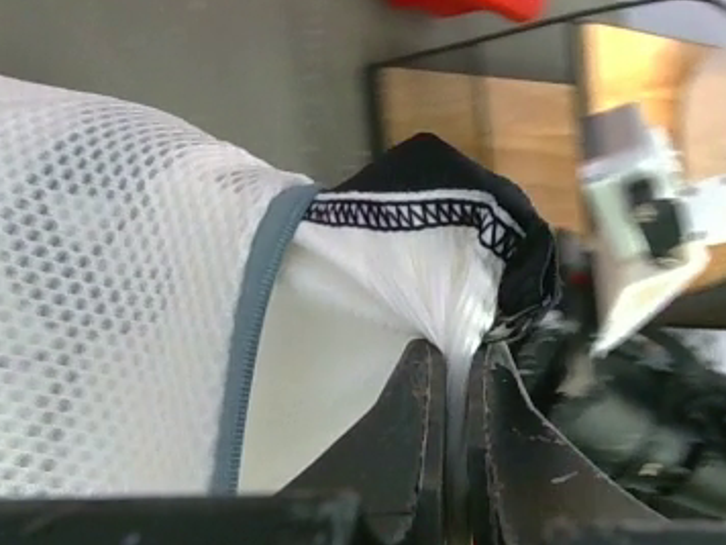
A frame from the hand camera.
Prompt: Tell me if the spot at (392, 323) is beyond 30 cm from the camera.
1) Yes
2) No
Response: 2)

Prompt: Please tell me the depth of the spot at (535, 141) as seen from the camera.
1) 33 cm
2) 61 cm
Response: 2)

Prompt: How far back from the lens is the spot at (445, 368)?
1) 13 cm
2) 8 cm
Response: 1)

